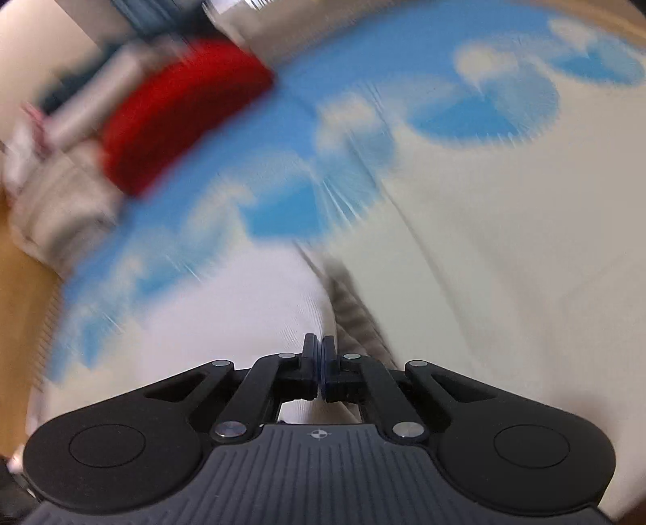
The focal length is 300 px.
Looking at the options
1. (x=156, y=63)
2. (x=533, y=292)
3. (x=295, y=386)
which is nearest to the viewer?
(x=295, y=386)

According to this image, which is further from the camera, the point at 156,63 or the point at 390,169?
the point at 156,63

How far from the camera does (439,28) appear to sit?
1.793 ft

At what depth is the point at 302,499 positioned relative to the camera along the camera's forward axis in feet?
0.13

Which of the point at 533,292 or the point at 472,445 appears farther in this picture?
the point at 533,292

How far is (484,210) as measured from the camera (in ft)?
0.86

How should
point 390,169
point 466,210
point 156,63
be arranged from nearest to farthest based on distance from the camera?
point 466,210 → point 390,169 → point 156,63

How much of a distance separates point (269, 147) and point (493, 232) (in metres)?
0.47

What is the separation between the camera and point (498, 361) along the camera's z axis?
0.19m

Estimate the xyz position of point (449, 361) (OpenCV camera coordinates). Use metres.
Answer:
(0.100, 0.070, 0.214)

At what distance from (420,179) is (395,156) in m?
0.06

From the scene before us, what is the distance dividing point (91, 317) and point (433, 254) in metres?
0.84

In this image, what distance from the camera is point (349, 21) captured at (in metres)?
0.95

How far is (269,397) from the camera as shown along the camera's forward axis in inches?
2.94

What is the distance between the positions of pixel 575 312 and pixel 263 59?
1321 millimetres

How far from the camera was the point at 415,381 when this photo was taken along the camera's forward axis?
0.269 feet

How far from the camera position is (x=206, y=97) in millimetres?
675

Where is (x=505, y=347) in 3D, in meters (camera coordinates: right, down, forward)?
(0.142, 0.058, 0.195)

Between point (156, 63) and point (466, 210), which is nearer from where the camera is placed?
point (466, 210)

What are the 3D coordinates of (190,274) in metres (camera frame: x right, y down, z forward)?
(-0.216, 0.005, 0.470)

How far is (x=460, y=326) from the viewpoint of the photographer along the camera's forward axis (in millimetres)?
224

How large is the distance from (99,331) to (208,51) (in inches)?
33.37

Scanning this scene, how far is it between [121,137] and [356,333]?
850 mm
